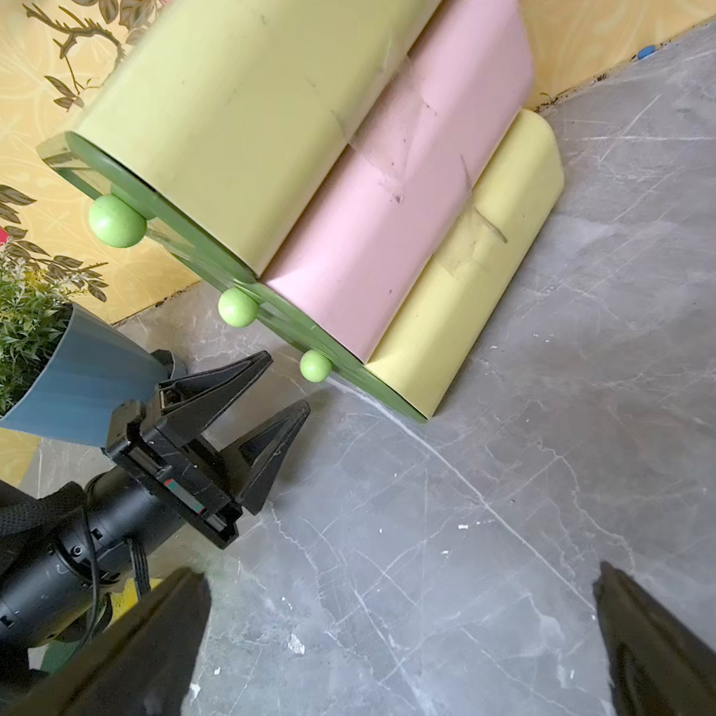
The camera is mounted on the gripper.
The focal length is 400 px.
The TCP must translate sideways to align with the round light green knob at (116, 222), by 135 millimetres to the left.
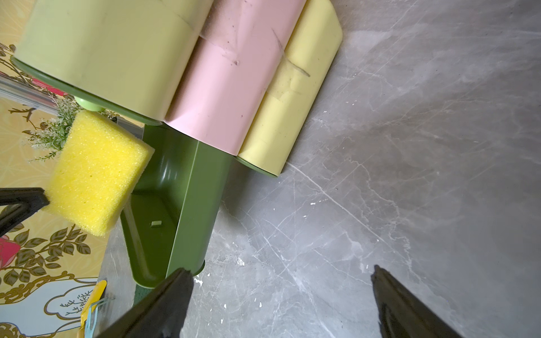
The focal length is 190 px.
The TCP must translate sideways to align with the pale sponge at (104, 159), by 170 millimetres to the left.
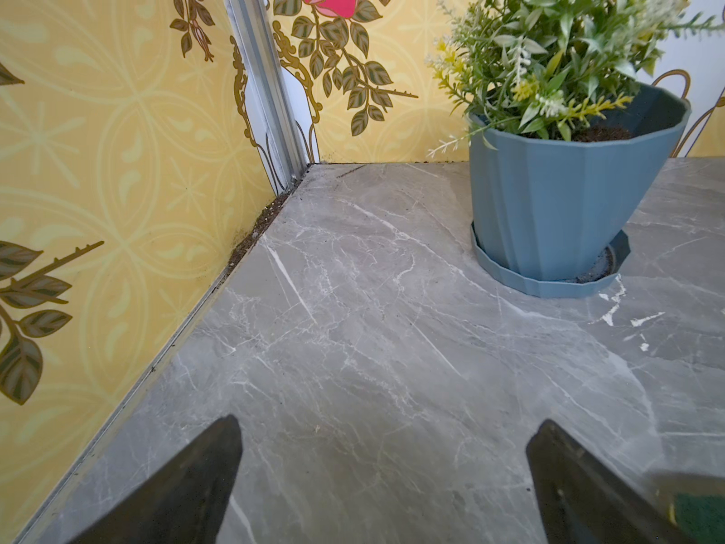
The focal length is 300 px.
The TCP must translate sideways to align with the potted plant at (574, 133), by 117 millimetres to the right.
